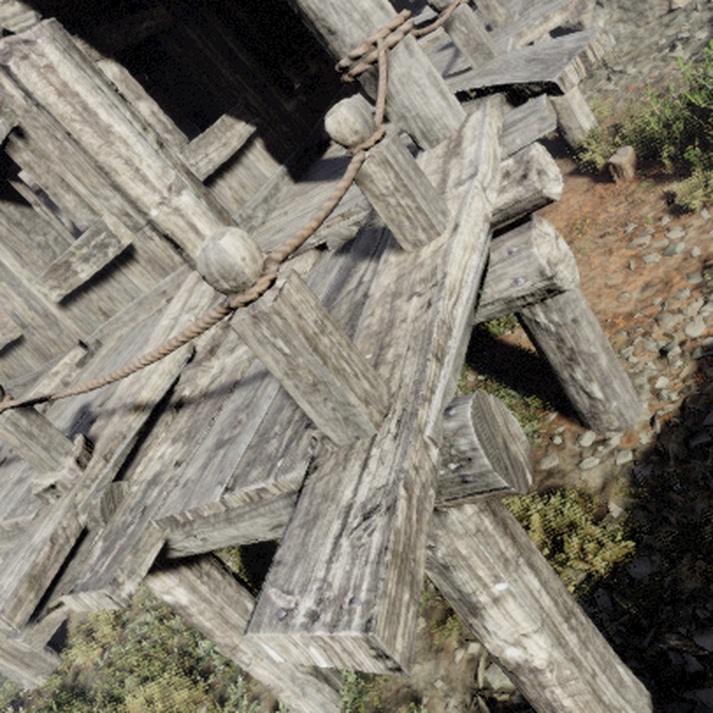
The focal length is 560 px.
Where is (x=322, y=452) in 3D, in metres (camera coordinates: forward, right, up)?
(1.99, -0.13, -0.34)

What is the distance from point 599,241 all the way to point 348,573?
5.76 m

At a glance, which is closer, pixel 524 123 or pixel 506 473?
pixel 506 473

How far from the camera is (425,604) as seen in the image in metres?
4.40

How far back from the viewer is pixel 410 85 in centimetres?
339

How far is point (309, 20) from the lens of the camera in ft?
10.9

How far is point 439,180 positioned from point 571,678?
240 cm

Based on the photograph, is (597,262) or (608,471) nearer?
(608,471)

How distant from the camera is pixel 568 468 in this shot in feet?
14.9

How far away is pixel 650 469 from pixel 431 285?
8.89 ft

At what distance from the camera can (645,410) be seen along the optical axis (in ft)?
14.8

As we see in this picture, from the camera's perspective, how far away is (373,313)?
248 centimetres

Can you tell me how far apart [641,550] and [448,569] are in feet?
7.36

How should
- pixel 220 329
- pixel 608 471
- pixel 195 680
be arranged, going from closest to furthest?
pixel 220 329 → pixel 608 471 → pixel 195 680

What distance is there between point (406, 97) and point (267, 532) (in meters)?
2.62

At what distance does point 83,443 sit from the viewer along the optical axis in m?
3.23

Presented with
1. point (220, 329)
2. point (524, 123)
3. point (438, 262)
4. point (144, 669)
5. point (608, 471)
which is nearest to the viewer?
point (438, 262)

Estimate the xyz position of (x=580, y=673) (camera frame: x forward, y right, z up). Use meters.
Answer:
(2.37, 0.88, -1.27)

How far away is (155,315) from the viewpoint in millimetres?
5102

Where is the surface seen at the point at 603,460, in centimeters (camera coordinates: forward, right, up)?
(440, 179, -77)

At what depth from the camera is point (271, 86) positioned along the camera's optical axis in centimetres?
632

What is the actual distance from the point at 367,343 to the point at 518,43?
432 centimetres

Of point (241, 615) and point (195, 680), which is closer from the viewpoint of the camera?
point (241, 615)
